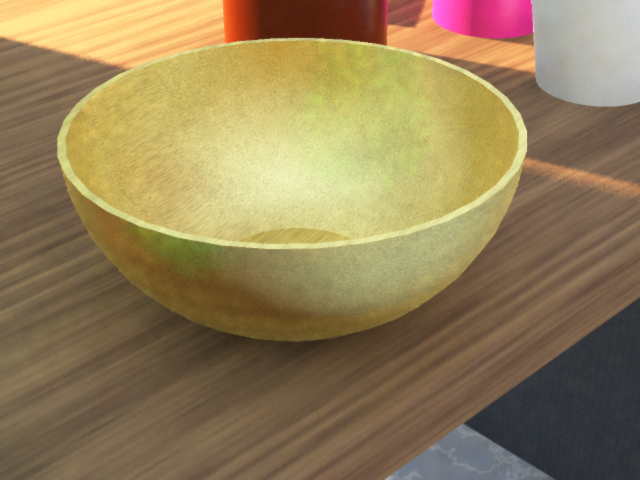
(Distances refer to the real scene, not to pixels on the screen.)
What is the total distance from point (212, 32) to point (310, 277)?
1.192ft

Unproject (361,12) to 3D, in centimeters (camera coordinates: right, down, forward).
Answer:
(2.1, -11.8, 61.3)

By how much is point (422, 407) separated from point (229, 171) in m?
0.151

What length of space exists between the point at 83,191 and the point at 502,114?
0.542 ft

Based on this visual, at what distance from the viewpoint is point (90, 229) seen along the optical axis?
0.413 metres

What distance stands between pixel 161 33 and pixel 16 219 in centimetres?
22.1

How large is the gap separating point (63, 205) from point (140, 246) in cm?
15.6

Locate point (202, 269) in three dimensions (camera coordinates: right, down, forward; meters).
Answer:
(-0.038, 0.009, 0.381)

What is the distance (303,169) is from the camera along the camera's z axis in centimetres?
52.2

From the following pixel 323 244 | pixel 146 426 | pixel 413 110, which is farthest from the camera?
pixel 413 110

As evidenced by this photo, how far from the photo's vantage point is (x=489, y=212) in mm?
402

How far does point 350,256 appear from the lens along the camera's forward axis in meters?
0.374

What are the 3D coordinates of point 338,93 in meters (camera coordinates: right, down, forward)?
(0.008, -0.064, 0.520)

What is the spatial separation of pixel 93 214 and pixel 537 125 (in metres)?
0.277

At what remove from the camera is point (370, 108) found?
20.35 inches

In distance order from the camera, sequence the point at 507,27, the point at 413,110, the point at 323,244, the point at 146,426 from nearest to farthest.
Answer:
the point at 323,244 < the point at 146,426 < the point at 413,110 < the point at 507,27

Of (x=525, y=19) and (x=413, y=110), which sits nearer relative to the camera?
(x=413, y=110)

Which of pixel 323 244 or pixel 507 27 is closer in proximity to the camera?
pixel 323 244

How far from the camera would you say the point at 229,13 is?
2.058 ft

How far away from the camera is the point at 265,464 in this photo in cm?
38.7

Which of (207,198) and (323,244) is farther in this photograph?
(207,198)

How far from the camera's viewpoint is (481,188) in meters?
0.468

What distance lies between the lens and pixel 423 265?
1.281 feet
